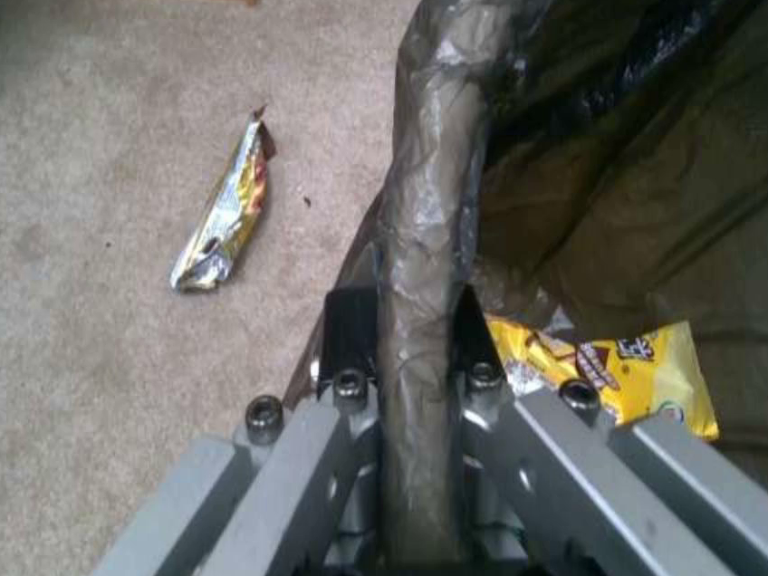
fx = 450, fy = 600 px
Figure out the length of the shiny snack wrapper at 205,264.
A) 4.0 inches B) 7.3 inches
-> B) 7.3 inches
